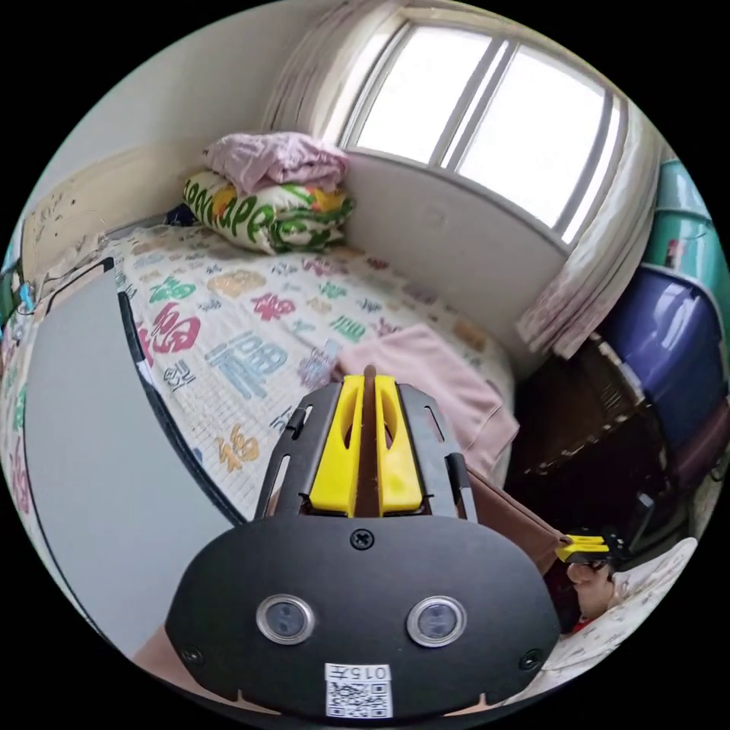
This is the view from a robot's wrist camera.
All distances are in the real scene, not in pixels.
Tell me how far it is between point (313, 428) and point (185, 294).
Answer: roughly 0.622 m
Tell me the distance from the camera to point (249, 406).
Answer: roughly 0.323 m
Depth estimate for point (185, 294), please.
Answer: roughly 0.428 m
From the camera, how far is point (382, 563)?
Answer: roughly 0.039 m
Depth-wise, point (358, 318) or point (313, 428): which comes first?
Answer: point (313, 428)
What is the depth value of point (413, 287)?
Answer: roughly 0.880 m
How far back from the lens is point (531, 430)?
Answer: roughly 0.530 m
